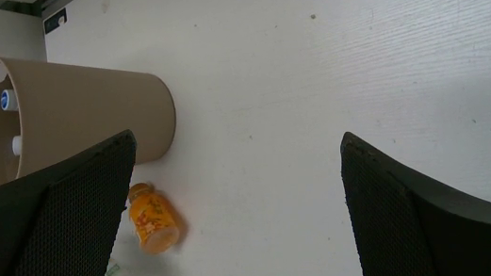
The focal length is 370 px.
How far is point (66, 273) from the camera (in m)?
0.095
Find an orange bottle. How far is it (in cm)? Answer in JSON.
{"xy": [156, 230], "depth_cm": 56.2}
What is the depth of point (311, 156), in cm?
47.3
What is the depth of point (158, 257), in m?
0.657
